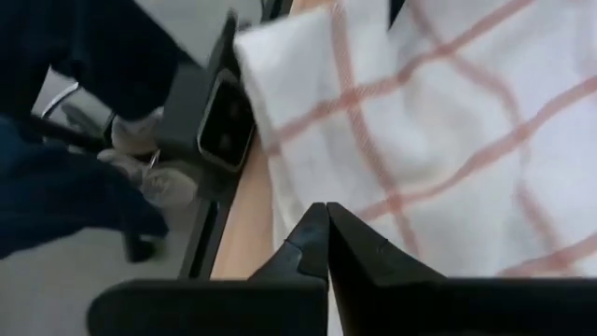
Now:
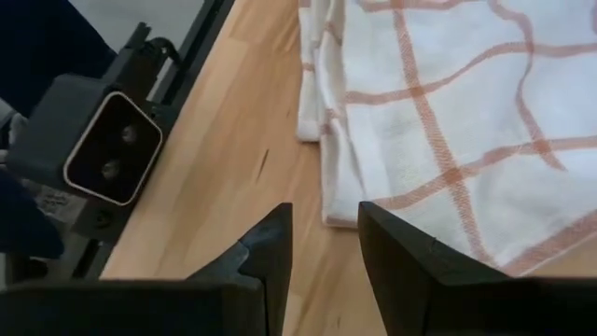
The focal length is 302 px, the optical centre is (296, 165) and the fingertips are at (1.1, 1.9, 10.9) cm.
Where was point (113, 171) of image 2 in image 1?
[226, 142]
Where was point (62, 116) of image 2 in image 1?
[188, 98]
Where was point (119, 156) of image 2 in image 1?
[229, 131]
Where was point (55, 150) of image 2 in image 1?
[189, 126]
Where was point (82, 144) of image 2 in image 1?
[208, 116]
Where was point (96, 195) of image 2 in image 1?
[216, 163]
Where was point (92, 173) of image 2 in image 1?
[214, 143]
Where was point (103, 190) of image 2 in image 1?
[221, 158]
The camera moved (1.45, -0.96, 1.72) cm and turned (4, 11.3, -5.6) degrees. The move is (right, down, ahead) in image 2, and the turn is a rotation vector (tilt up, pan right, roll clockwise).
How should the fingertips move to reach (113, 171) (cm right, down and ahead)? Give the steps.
Match in image 1: (226, 142)
Lens distortion: small
Corrected for the turn = (226, 142) rotated by (-4, -11.3, 5.6) degrees = (162, 152)
Disparity in x = 162 − 113 = 49 px
Pixels from centre = 162 − 296 = -134 px
Depth = (focal length × move right − pixels from centre × move ahead) ÷ disparity = (302 × 1.45 − (-134) × 1.72) ÷ 49 = (437.9 − (-230.48)) ÷ 49 = 668.38 ÷ 49 = 13.6 cm
Right of the camera ≈ -8.4 cm
Down from the camera ≈ 0.3 cm
Offset = (right, down, depth) − fingertips = (-8.4, 0.3, 13.6) − (1.1, 1.9, 10.9) = (-9.5, -1.6, 2.7) cm
Would the fingertips close on that exact spot? no
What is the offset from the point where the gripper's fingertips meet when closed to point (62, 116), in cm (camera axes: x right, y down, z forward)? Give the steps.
Match in image 1: (188, 98)
Lens distortion: small
Corrected for the turn = (188, 98) rotated by (-4, -11.3, 5.6) degrees = (124, 101)
Disparity in x = 124 − 62 = 62 px
Pixels from centre = 124 − 296 = -172 px
Depth = (focal length × move right − pixels from centre × move ahead) ÷ disparity = (302 × 1.45 − (-172) × 1.72) ÷ 62 = (437.9 − (-295.84)) ÷ 62 = 733.74 ÷ 62 = 11.8 cm
Right of the camera ≈ -9.3 cm
Down from the camera ≈ -2.0 cm
Offset = (right, down, depth) − fingertips = (-9.3, -2.0, 11.8) − (1.1, 1.9, 10.9) = (-10.4, -3.9, 0.9) cm
Would the fingertips close on that exact spot? no
